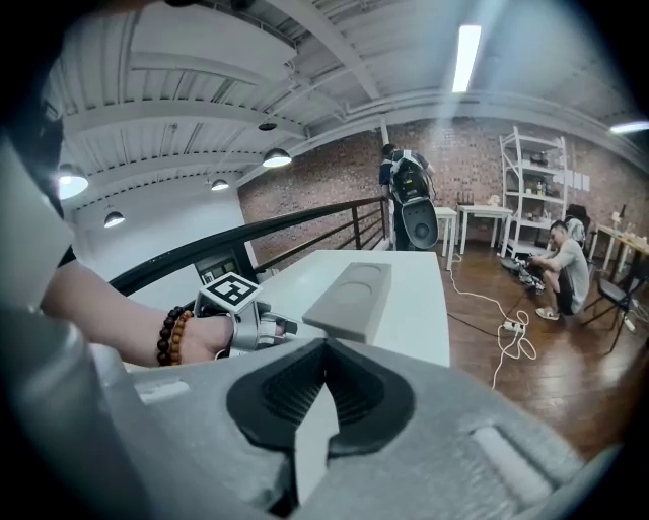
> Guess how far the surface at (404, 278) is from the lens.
0.41 metres.
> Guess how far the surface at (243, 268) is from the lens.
0.65 metres.
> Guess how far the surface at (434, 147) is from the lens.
1.91 metres.
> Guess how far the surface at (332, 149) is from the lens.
2.81 metres.
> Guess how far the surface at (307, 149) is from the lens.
3.01 metres.
